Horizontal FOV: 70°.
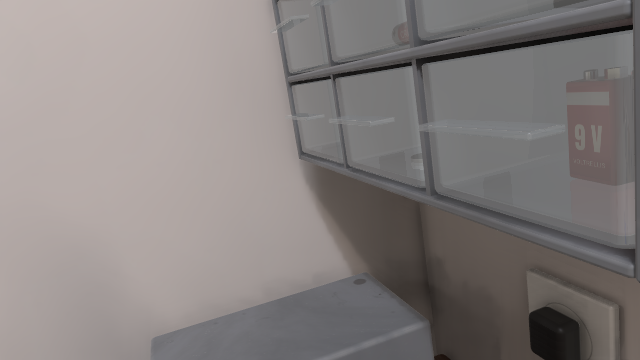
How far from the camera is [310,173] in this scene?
0.526m

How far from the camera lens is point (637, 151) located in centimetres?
12.8

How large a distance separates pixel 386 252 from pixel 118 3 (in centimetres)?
40.7

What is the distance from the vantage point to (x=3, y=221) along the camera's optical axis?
43.0 centimetres

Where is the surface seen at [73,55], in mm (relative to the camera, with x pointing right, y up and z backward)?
(-233, 118, -428)

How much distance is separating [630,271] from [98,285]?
0.467 metres

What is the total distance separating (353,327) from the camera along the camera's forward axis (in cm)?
39.9

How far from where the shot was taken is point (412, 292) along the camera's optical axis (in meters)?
0.598

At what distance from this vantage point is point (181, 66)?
0.462 meters

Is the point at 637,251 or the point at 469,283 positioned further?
the point at 469,283

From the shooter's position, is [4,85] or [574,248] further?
[4,85]

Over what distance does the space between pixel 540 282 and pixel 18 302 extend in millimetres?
490

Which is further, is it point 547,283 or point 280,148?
point 280,148

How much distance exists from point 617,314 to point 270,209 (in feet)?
1.104

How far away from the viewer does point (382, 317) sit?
16.06 inches

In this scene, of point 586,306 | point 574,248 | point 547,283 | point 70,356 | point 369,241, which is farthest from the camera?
point 369,241

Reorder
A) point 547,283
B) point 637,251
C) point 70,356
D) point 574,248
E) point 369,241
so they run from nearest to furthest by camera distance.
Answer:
1. point 637,251
2. point 574,248
3. point 547,283
4. point 70,356
5. point 369,241

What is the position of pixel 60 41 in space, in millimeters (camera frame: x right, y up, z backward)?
(-242, 129, -423)

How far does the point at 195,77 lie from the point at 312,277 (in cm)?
26.5

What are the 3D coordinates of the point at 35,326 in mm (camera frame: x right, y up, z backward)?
(-284, -146, -452)

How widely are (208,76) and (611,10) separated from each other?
0.403 metres

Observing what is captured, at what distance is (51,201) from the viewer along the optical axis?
0.441 meters

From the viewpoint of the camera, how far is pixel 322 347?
0.377 metres
